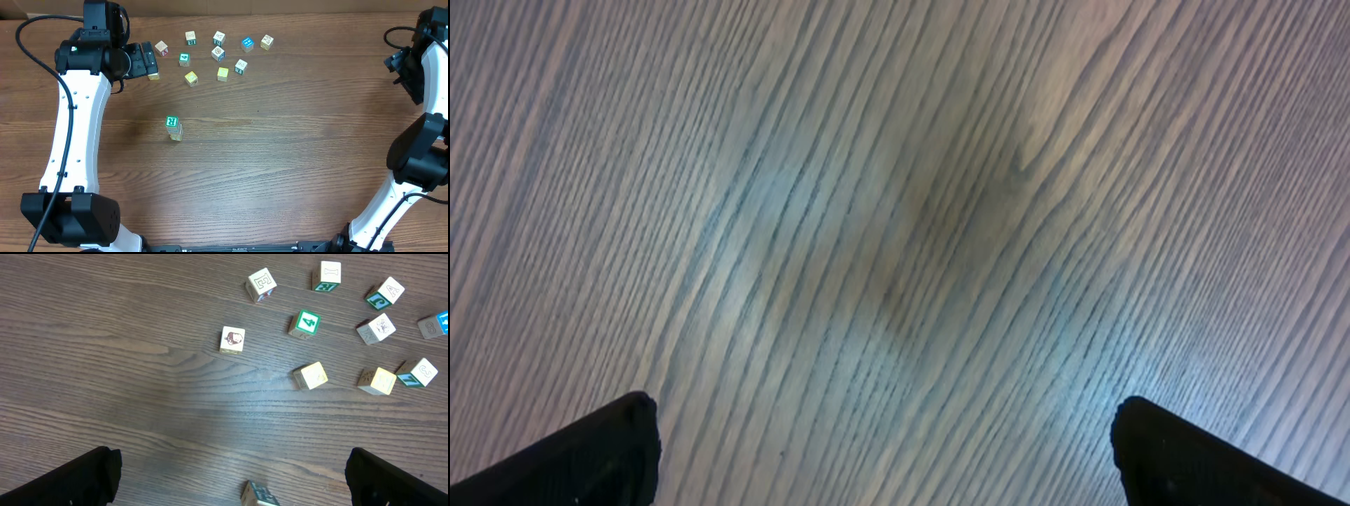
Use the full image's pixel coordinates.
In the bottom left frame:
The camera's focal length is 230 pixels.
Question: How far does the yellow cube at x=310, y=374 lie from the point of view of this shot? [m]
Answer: 0.311 m.

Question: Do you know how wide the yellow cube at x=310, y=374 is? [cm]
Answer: 4.1 cm.

